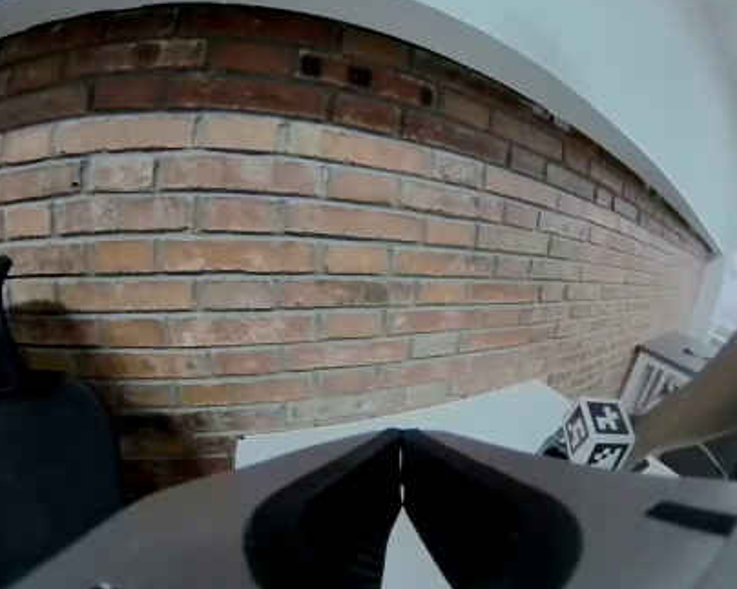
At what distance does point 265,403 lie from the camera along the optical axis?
47.7 centimetres

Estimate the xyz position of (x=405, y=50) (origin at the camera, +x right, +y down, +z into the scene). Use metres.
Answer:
(0.056, -0.411, 0.371)

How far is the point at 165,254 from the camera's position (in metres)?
0.36

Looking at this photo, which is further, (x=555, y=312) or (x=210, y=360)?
(x=555, y=312)

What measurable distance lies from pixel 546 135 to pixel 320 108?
19.71 inches

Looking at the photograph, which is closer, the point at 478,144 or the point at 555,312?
the point at 478,144

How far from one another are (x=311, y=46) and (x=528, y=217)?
0.54 m

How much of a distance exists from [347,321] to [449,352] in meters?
0.25

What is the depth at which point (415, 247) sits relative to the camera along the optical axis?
485 mm

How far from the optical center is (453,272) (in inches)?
20.75

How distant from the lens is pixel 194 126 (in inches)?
12.75

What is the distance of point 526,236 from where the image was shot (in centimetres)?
56.6

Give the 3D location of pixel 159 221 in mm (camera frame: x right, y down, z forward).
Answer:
(-303, -105, 345)

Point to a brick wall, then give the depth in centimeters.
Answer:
(349, 252), 45.0 centimeters

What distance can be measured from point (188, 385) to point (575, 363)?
112.0cm

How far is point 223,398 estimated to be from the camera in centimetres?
44.7

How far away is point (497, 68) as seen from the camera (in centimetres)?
34.7

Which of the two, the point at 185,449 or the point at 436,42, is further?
the point at 185,449
